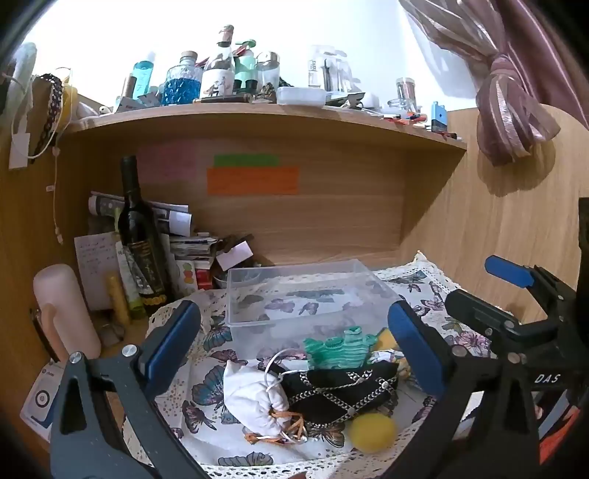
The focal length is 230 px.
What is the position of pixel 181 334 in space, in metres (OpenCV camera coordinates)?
(-0.048, 0.041, 0.082)

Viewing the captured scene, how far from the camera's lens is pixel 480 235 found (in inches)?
13.82

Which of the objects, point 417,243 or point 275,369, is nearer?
point 275,369

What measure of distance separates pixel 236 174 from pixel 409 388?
0.509m

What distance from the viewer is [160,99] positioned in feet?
0.841

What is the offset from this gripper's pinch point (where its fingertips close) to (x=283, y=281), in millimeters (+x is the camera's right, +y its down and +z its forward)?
(-23, 56, 343)

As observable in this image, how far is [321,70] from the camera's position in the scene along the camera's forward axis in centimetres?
40.8

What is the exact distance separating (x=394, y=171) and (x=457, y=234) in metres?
0.250

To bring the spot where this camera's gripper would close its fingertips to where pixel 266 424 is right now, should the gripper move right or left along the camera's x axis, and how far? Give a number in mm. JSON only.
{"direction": "left", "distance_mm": 26}

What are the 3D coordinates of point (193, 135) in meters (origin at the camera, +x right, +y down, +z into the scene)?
(-0.200, -0.205, 0.384)

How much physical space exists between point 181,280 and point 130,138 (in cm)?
30.2

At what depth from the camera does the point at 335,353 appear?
8.72 inches

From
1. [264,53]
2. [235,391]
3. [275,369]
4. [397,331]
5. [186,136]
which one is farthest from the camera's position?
[186,136]

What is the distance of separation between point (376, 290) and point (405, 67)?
0.667m

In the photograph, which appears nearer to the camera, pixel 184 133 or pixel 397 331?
pixel 397 331

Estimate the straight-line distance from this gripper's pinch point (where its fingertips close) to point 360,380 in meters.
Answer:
0.133

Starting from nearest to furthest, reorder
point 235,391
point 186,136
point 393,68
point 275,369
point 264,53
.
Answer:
point 235,391 → point 275,369 → point 264,53 → point 186,136 → point 393,68

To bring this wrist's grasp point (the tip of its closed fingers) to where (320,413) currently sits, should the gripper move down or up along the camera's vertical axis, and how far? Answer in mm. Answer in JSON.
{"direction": "down", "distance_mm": 145}

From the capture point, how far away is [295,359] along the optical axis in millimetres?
289

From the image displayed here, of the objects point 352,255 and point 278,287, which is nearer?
point 278,287

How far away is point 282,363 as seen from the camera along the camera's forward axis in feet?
0.909

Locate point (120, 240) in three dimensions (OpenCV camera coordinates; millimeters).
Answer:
(-275, 2, 281)

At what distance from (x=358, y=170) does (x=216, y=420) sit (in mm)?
577

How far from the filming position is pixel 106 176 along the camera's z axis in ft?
1.263

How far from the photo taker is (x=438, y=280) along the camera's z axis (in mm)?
468

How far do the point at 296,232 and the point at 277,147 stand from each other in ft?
0.685

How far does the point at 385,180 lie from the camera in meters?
0.568
